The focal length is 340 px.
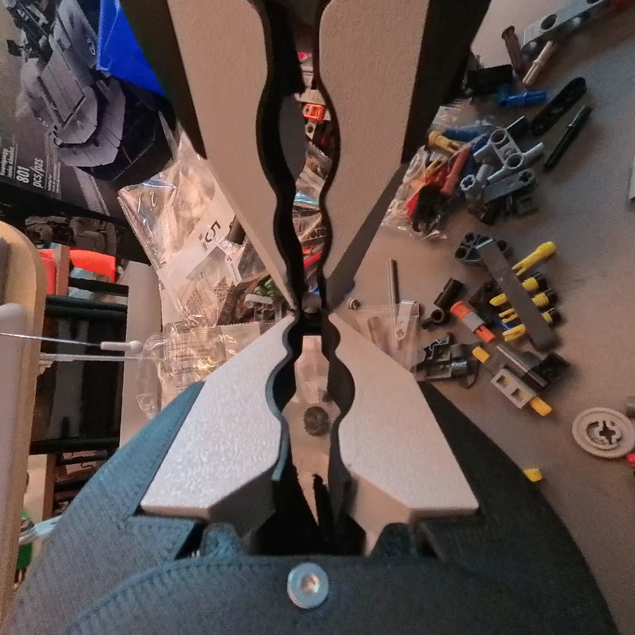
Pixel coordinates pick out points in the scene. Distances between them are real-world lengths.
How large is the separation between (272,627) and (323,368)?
19.4 centimetres

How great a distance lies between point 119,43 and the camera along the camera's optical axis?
397 mm

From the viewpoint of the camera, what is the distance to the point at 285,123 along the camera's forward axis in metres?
0.12

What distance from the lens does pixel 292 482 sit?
0.758 feet

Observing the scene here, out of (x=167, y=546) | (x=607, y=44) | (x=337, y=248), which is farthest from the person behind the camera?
(x=607, y=44)

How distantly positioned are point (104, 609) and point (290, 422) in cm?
21.0

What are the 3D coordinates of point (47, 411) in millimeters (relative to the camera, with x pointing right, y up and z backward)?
(-882, -310, -1059)

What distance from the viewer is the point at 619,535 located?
12.2 cm

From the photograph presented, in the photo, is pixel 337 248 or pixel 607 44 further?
pixel 607 44

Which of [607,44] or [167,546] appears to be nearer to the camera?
[167,546]

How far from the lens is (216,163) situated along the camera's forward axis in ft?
0.37

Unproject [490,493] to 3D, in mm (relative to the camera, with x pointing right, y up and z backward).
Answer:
(34, -35, -63)

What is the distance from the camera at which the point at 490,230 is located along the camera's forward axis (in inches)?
6.96

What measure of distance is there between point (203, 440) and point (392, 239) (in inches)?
7.00

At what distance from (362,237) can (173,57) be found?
7.2 cm

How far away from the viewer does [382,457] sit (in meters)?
0.07

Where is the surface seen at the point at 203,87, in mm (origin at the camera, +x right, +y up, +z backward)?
(-32, 64, -101)

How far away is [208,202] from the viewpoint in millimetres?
316

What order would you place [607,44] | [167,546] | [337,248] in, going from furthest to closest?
[607,44], [337,248], [167,546]

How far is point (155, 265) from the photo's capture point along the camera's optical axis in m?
0.34

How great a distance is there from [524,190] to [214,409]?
6.60 inches

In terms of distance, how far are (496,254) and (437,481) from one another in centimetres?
12.5
